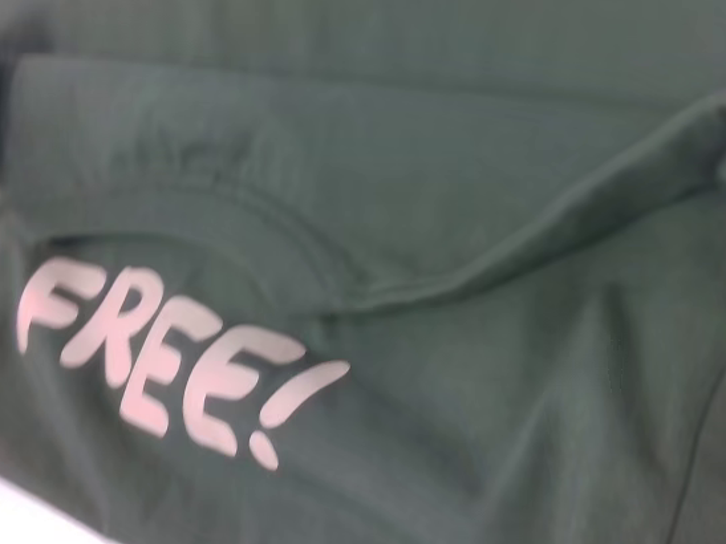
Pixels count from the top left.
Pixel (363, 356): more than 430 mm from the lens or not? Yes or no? No
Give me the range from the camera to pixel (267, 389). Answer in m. Around 0.288 m
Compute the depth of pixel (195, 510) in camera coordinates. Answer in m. Around 0.295 m
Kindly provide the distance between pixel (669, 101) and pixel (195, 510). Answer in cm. Around 21.2 cm
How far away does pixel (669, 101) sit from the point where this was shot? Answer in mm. Around 239 mm
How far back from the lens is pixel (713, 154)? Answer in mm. Around 232 mm
